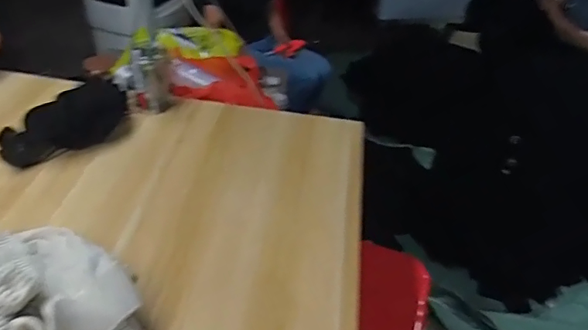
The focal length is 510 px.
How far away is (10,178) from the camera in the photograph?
3.125ft

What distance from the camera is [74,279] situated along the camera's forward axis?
0.711 meters

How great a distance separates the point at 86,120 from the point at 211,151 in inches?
10.54

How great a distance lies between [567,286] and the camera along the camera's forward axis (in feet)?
5.997

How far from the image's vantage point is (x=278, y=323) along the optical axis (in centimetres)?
79.6

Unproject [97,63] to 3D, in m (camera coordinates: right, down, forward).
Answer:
(-0.590, -0.304, 1.500)

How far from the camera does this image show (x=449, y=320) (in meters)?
1.646

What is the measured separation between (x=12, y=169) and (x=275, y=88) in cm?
81.6

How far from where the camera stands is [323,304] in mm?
822

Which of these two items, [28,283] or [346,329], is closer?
[28,283]

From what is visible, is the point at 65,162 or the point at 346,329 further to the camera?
the point at 65,162

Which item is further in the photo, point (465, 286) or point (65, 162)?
point (465, 286)

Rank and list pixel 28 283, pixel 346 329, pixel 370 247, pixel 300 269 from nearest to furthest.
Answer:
pixel 28 283
pixel 346 329
pixel 300 269
pixel 370 247

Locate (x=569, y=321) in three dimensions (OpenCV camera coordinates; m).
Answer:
(0.921, 0.521, 1.734)

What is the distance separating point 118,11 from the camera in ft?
7.190

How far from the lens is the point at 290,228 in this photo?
0.938 m

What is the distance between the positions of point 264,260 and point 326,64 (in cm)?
134.5

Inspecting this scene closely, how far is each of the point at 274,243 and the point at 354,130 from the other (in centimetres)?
33.5

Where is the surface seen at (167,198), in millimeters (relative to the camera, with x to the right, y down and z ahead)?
(-242, 63, 966)

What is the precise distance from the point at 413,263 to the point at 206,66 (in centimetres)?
72.3

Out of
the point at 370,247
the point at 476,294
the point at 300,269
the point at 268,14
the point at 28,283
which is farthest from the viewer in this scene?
the point at 268,14

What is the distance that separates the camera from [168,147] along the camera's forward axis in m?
1.092

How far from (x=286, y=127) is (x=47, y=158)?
1.637 ft
